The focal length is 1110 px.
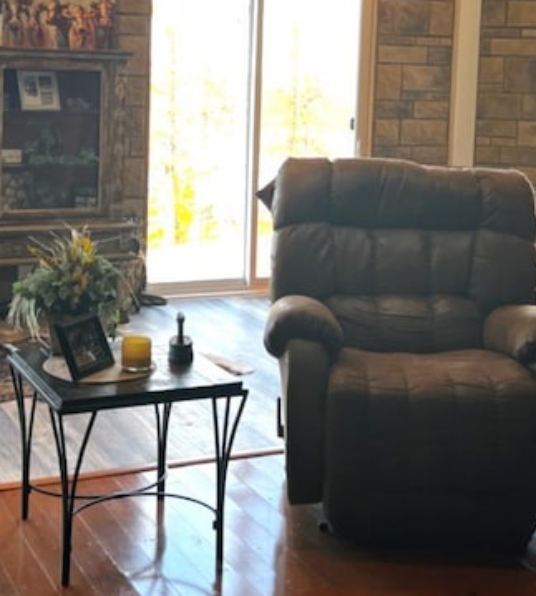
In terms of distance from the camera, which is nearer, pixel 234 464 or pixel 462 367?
pixel 462 367

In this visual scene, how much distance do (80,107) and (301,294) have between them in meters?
2.79

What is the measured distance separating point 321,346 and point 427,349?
60 centimetres

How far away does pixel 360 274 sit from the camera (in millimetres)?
3817

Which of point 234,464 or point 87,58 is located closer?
point 234,464

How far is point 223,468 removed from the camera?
3.09 m

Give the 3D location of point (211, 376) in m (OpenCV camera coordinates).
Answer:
(-0.16, 0.21, 3.06)

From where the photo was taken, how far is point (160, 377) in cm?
302

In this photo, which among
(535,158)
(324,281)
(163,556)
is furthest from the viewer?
(535,158)

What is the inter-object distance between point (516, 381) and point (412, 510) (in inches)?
18.4

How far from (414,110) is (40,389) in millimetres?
4906

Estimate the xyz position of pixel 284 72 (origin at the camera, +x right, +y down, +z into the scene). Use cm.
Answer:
(10, -143, 705)

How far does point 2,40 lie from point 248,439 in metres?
2.77

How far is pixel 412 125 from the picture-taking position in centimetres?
735

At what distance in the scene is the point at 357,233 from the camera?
12.7ft

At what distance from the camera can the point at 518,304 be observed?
3.77 metres

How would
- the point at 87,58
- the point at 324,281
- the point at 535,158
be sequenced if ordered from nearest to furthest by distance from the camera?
the point at 324,281 < the point at 87,58 < the point at 535,158

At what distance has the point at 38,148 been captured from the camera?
5.98 meters

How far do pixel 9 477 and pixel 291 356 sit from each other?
110 cm

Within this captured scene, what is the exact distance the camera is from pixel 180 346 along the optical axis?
312 centimetres

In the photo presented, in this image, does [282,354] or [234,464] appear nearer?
[282,354]

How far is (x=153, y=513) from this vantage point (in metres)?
3.44

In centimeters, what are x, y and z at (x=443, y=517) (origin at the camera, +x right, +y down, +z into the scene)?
(49, 61, 320)
